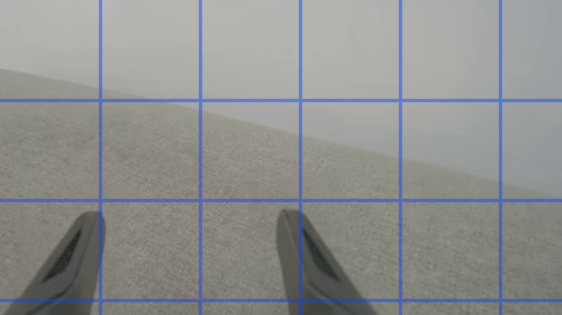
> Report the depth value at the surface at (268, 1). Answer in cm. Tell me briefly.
About 41.1 cm from the camera.
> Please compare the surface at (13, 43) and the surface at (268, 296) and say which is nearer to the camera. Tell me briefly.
It's the surface at (268, 296).
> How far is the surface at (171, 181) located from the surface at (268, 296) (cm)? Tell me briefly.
Looks like 10.1 cm.
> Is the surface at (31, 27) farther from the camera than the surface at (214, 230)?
yes
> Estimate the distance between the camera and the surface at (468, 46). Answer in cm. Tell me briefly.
It's roughly 38.5 cm from the lens.
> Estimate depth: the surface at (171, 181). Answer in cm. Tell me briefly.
The surface at (171, 181) sits about 26.0 cm away.
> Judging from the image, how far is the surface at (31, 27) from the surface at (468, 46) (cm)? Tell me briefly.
Around 52.4 cm, point to point.
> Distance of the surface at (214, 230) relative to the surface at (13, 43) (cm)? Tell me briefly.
Estimated: 53.1 cm.
